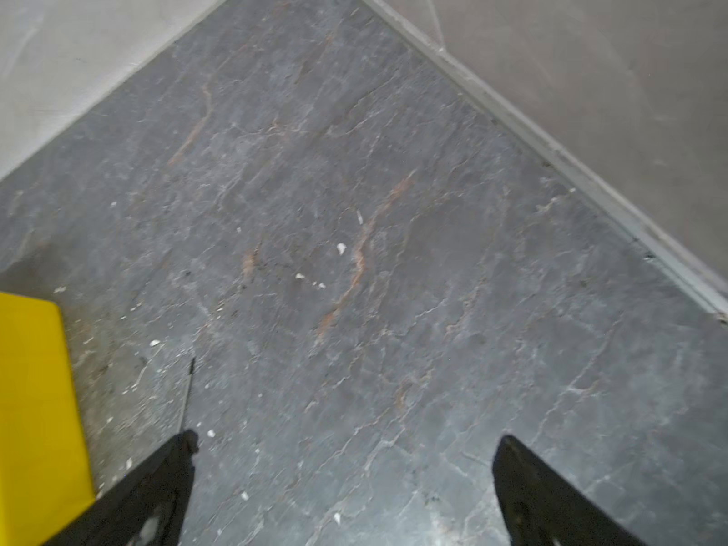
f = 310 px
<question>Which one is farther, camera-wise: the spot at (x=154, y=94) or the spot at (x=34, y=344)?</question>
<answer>The spot at (x=154, y=94)</answer>
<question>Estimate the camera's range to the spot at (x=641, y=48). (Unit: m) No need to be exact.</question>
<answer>0.23m</answer>
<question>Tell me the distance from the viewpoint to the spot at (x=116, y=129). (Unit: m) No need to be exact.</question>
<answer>0.38m</answer>
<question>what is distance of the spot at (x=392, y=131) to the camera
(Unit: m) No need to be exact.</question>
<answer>0.31m</answer>
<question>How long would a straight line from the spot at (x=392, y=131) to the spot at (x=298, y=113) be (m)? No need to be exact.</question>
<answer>0.11m</answer>
